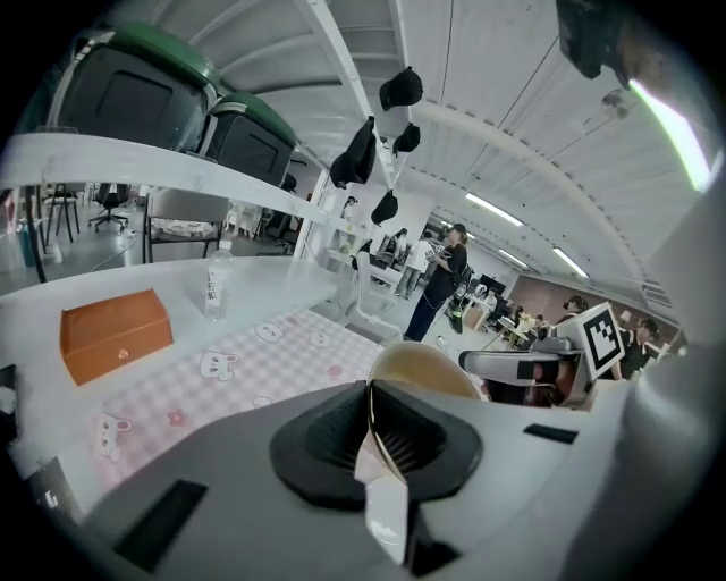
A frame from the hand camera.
In this image, the depth of the point at 405,192 is roughly 4050 millimeters.
The Euclidean distance from the point at 362,233 to the point at 405,192 measures 3888 millimeters.
The distance between the camera and the point at 279,240 comes out to 1827 millimeters.
Of the point at 362,233 and the point at 260,154, the more distant from the viewpoint is the point at 362,233.
Looking at the point at 248,280 and the point at 448,364, the one further back is the point at 248,280.
The estimated depth of the point at 307,237 from the camera is 1536 millimeters.
The point at 248,280 and the point at 307,237 sit about 962 millimeters from each other.
